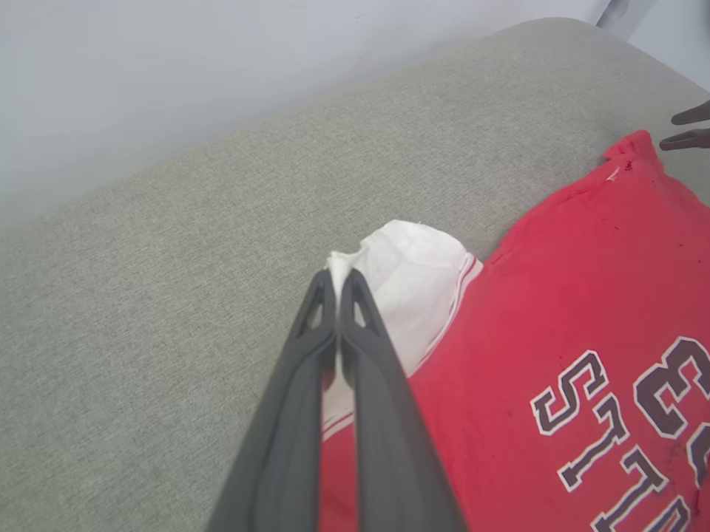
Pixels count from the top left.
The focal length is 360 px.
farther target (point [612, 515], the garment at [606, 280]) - the garment at [606, 280]
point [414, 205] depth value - 12.0 inches
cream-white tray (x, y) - not in the image
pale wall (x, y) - [103, 89]
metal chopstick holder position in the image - not in the image
